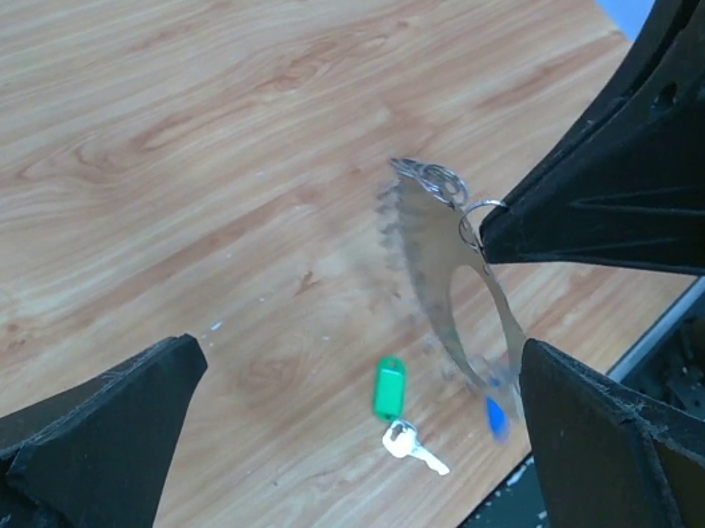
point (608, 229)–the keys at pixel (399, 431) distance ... 0.254 metres.
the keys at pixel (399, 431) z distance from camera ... 0.407 metres.
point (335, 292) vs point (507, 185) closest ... Point (335, 292).
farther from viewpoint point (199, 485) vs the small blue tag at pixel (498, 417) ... The small blue tag at pixel (498, 417).
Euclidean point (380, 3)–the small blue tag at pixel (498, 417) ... 0.402 metres.
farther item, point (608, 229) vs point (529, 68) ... Point (529, 68).
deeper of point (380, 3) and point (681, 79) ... Point (380, 3).
